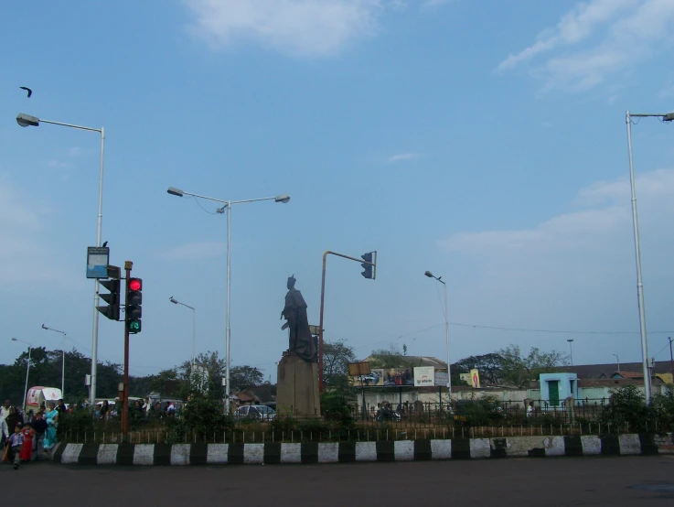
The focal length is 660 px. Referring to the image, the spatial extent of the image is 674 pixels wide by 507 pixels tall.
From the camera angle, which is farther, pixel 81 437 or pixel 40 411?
pixel 40 411

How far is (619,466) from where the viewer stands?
12023mm

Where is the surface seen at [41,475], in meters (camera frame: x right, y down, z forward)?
(-5.42, 4.07, 12.14)

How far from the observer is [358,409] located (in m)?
14.5

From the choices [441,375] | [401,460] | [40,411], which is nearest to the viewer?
[401,460]

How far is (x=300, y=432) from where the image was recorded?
45.2ft

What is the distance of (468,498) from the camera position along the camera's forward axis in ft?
29.5

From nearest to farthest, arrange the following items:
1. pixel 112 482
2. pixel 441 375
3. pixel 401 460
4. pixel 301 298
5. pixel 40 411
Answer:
pixel 112 482 → pixel 401 460 → pixel 40 411 → pixel 301 298 → pixel 441 375

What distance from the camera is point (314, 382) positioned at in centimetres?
2095

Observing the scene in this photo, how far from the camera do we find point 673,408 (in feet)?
46.6

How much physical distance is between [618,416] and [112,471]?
34.3ft

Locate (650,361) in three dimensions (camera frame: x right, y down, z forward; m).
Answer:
(9.10, 3.15, 19.20)

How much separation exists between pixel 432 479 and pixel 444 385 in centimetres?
4320

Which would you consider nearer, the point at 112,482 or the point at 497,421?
the point at 112,482

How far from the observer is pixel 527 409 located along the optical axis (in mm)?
14969

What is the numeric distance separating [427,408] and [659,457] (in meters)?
4.73

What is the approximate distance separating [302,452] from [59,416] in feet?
19.4

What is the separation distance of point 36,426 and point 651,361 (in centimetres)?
1672

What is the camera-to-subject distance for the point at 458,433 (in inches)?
551

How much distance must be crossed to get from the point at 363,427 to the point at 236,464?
272 centimetres

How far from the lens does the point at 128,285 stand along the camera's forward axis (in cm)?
1409

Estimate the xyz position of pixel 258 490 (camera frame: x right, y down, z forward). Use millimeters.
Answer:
(-1196, 3595, 10062)
